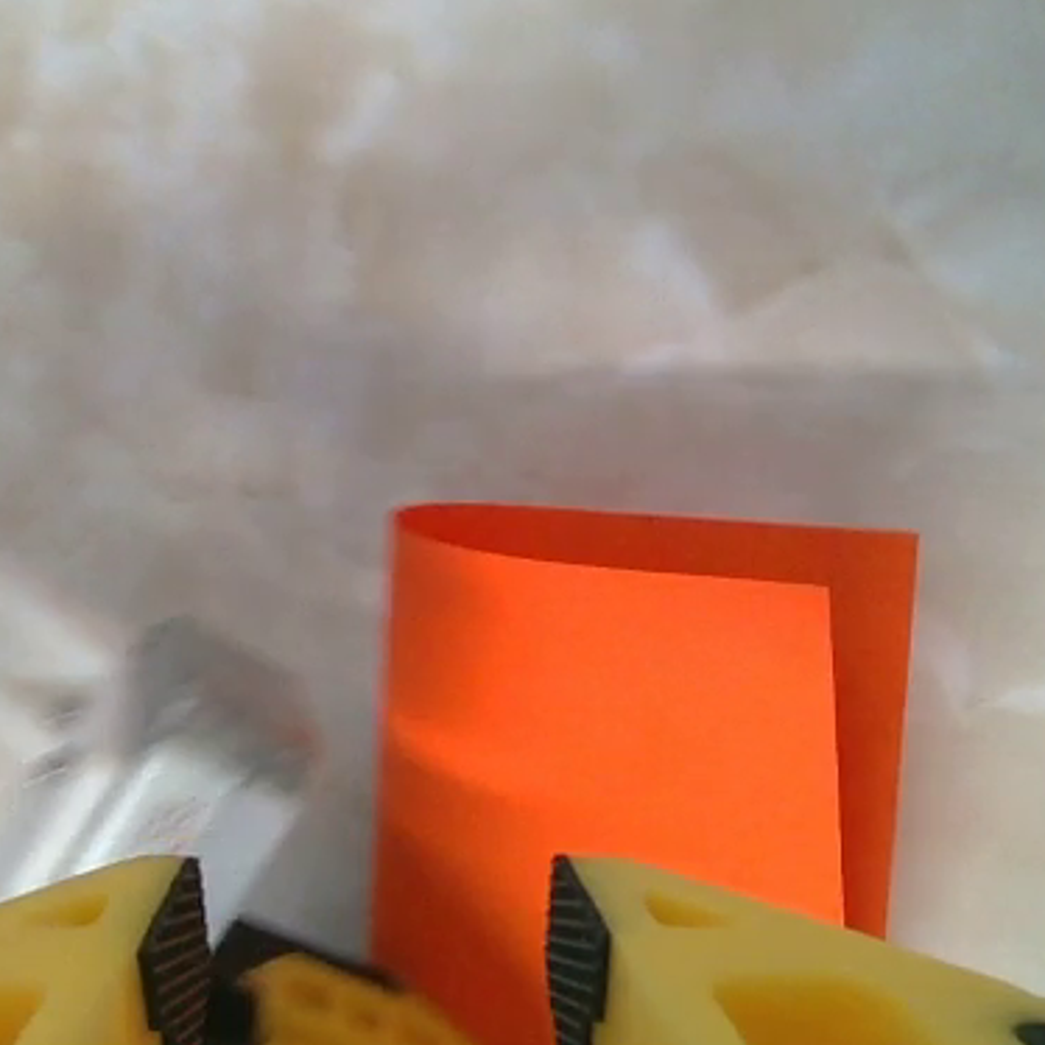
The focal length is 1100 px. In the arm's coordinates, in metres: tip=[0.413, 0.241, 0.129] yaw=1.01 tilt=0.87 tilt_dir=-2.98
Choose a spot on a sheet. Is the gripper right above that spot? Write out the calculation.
Sheet: pixel (624, 733)
Where the gripper would land: (772, 797)
Error right in the image ≈ -0.023 m
Error up in the image ≈ 0.010 m
Image right, in the arm's axes = (cos(yaw), sin(yaw)) = (cos(1.01), sin(1.01)) = (0.532, 0.847)
Image up, in the arm's axes = (-sin(yaw), cos(yaw)) = (-0.847, 0.532)
Move = error right * image right + error up * image up = -0.023 * (0.532, 0.847) + 0.010 * (-0.847, 0.532) = (-0.021, -0.014) m
Goal = tip + move = (0.413, 0.241) + (-0.021, -0.014) = (0.392, 0.227) m
Length of the move = sqrt((-0.021)^2 + (-0.014)^2) = 0.025 m
Lined up (within 0.02 m)? 0.025 >= 0.02, so no
